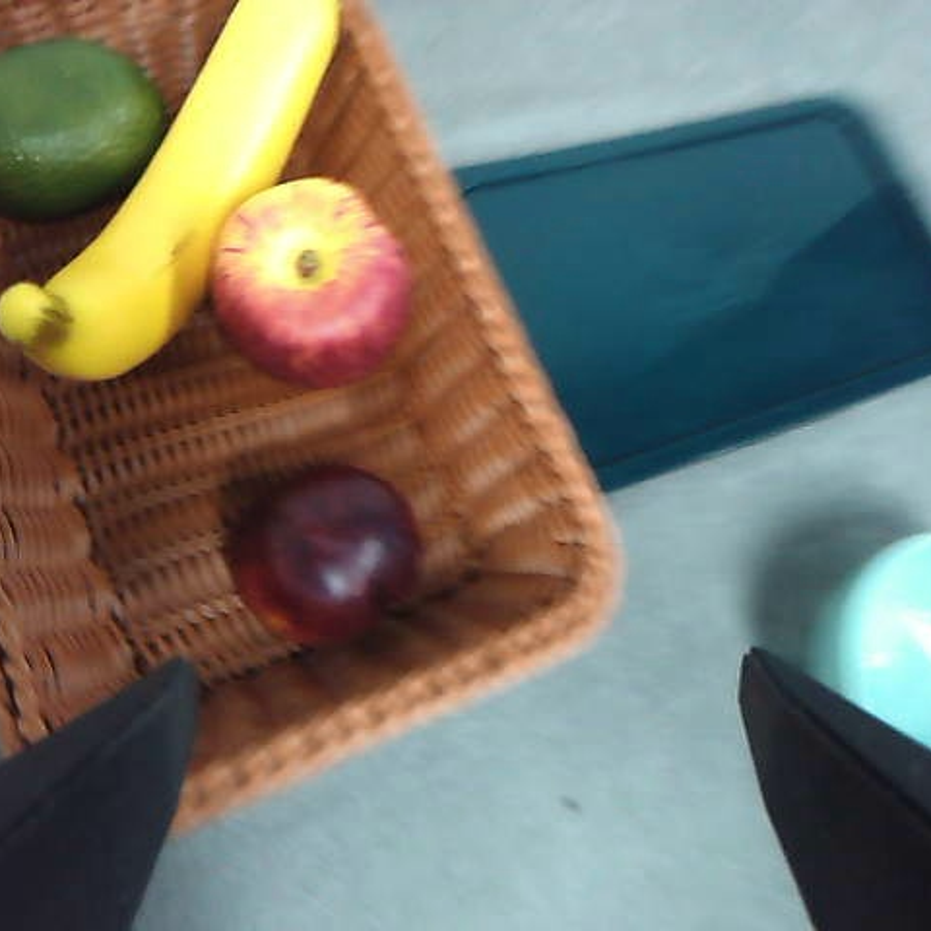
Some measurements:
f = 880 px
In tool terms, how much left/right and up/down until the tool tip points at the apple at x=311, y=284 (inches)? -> left by 2.2, up by 1.0
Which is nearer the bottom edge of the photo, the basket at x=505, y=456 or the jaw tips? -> the jaw tips
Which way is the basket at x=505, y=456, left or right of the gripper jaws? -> right
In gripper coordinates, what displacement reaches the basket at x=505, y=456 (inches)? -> right by 0.4, down by 1.5, forward by 7.8
